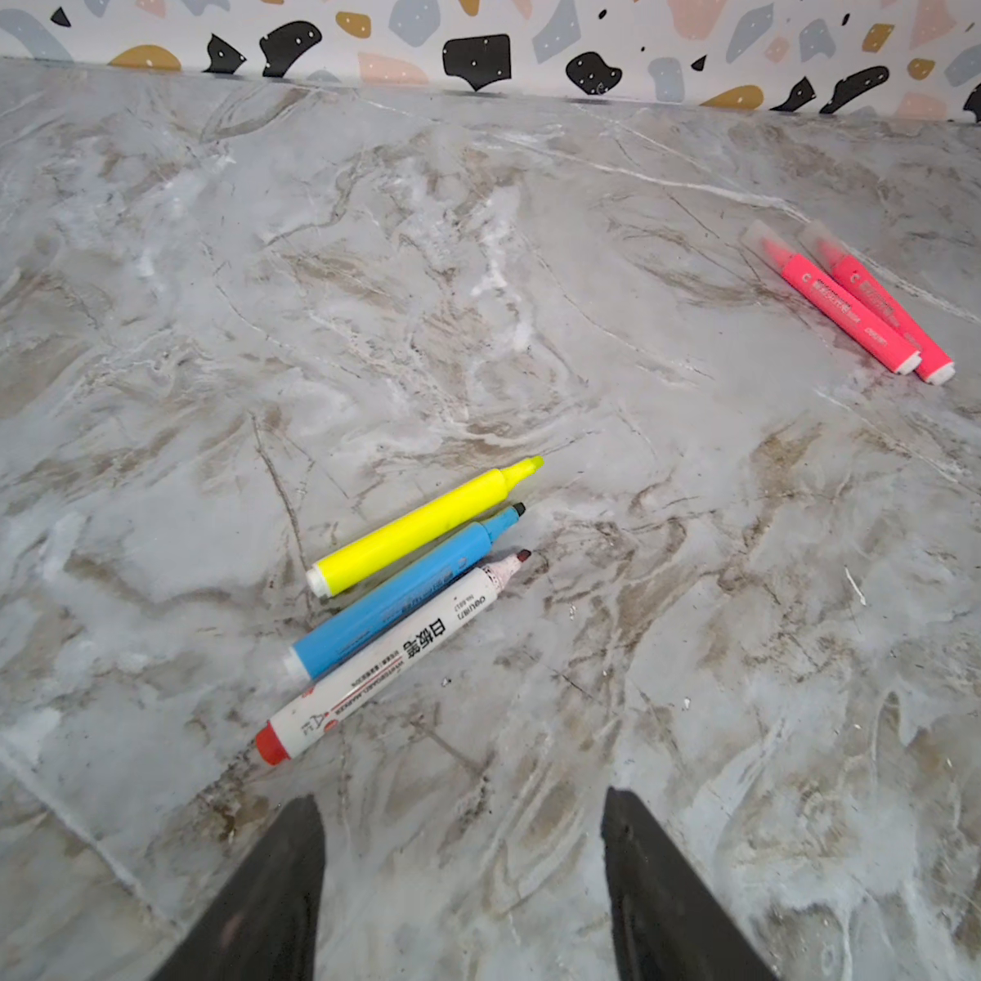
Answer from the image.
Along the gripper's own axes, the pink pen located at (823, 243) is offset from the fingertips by 24 cm right, 7 cm up and 35 cm forward.
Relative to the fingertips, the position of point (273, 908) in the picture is lower.
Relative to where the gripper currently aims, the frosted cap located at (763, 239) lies 20 cm right and 7 cm up.
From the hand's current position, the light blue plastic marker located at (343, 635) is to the left.
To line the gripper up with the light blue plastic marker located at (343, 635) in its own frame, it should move 5 cm left and 5 cm down.
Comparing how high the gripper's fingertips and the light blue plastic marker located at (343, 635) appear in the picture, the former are lower.
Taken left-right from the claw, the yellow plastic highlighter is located 3 cm left.
